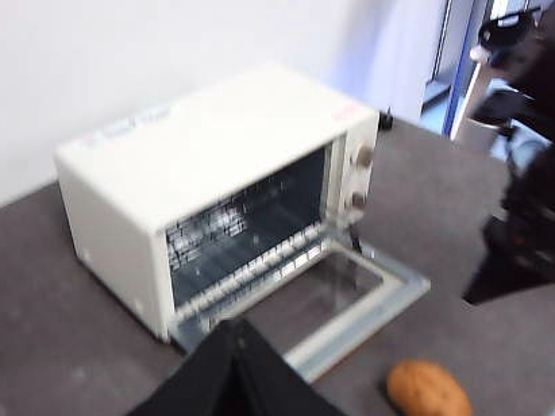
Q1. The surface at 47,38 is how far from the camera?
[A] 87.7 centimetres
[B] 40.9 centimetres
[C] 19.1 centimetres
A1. [A] 87.7 centimetres

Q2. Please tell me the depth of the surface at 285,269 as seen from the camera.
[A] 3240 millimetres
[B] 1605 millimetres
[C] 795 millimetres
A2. [C] 795 millimetres

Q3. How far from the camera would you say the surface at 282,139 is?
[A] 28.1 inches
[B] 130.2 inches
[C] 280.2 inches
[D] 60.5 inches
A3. [A] 28.1 inches

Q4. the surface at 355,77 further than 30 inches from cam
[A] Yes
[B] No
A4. [A] Yes

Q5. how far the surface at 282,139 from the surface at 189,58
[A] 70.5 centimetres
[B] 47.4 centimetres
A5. [B] 47.4 centimetres

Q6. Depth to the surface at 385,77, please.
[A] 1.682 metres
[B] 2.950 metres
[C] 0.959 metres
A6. [A] 1.682 metres

